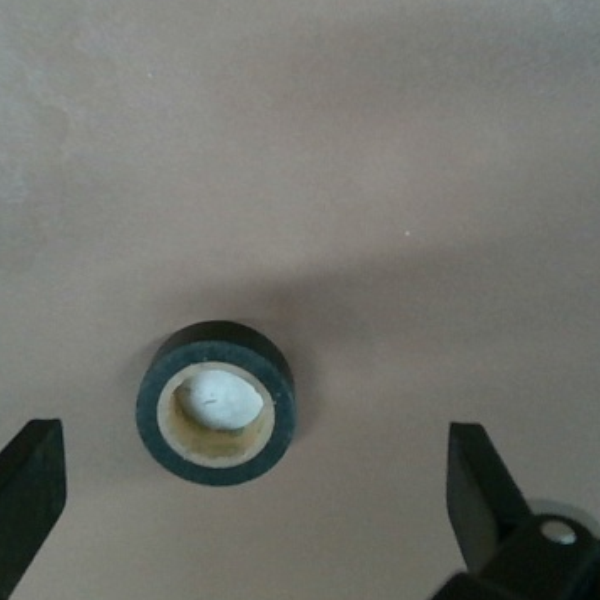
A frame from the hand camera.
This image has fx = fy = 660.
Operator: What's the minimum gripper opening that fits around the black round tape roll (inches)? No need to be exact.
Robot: 2 in
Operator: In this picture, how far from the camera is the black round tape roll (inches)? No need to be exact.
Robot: 9 in
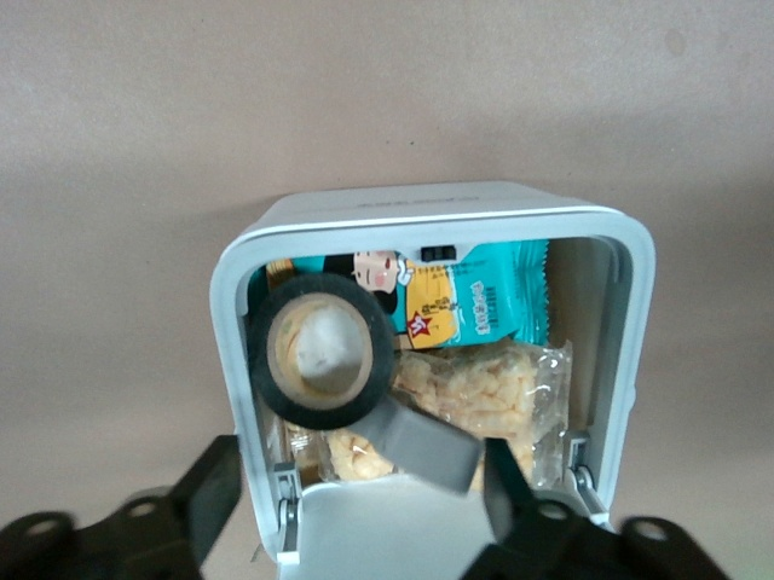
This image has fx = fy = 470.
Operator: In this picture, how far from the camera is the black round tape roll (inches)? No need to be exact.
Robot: 6 in
